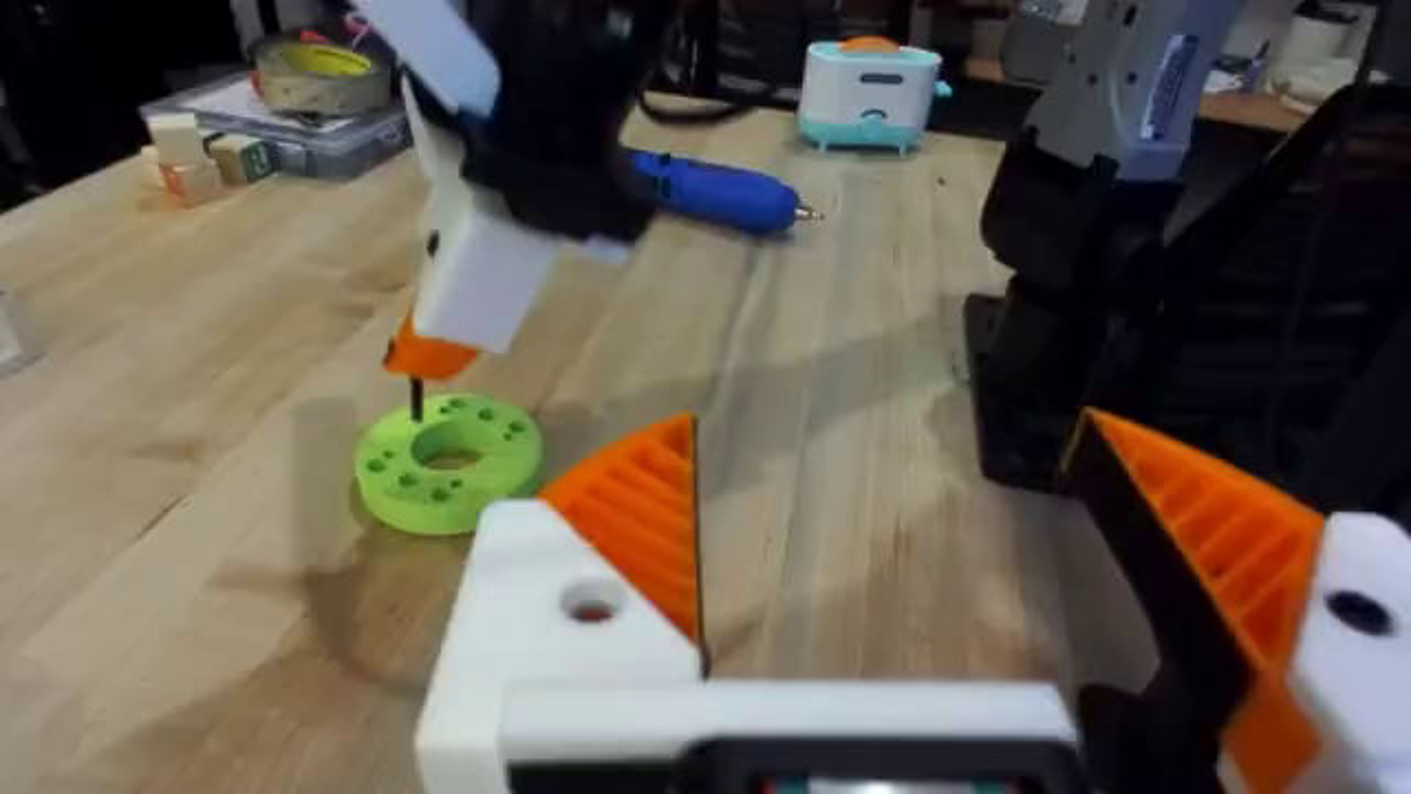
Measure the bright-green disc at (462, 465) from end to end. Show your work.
Real size ≈ 8.4 cm
Endpoints: (356, 465), (539, 465)
Apparent size = 539 - 356 = 183 px
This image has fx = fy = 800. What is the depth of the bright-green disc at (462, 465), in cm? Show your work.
Depth = focal length × real size / apparent size = 800 × 8.4 / 183 = 36.7 cm
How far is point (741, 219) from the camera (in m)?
0.637
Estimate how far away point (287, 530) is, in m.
0.364
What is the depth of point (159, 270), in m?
0.538
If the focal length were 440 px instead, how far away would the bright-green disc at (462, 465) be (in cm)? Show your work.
Depth = focal length × real size / apparent size = 440 × 8.4 / 183 = 20.2 cm
